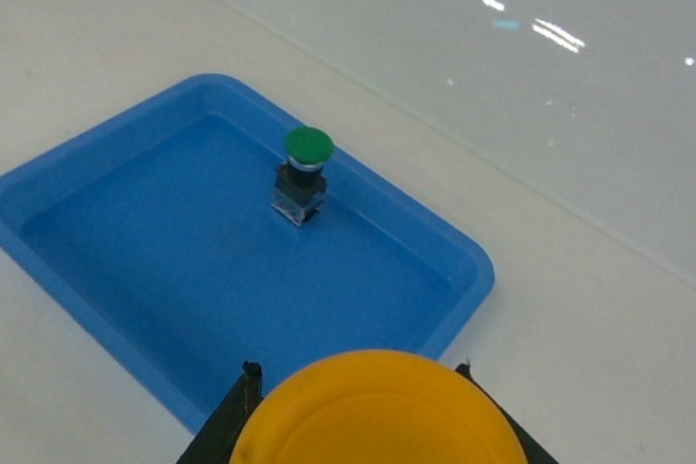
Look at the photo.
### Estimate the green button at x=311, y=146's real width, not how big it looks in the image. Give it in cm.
My estimate is 3.6 cm.

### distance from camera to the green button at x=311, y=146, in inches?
17.0 in.

